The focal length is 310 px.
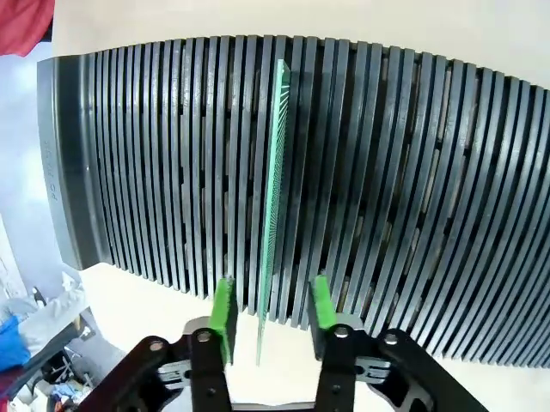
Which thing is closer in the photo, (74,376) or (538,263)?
(538,263)

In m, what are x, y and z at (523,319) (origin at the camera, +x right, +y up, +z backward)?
(0.165, -0.072, -0.149)

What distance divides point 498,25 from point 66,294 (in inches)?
94.91

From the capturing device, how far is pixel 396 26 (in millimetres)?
140

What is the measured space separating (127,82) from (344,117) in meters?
0.142

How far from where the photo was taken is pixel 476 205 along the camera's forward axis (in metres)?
0.139

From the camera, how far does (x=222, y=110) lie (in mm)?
166

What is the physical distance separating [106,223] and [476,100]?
271mm

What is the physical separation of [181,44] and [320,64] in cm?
8.3

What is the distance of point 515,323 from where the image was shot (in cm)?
15.1

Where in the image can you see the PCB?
(275, 190)

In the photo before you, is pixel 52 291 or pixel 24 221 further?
pixel 52 291

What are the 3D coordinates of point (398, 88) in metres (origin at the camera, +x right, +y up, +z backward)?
(0.060, 0.059, -0.135)

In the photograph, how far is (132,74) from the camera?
17.6 cm

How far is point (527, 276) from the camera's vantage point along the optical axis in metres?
0.141

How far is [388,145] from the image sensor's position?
0.147 m

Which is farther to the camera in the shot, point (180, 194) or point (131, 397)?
point (180, 194)

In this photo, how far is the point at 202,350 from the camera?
3.65 inches
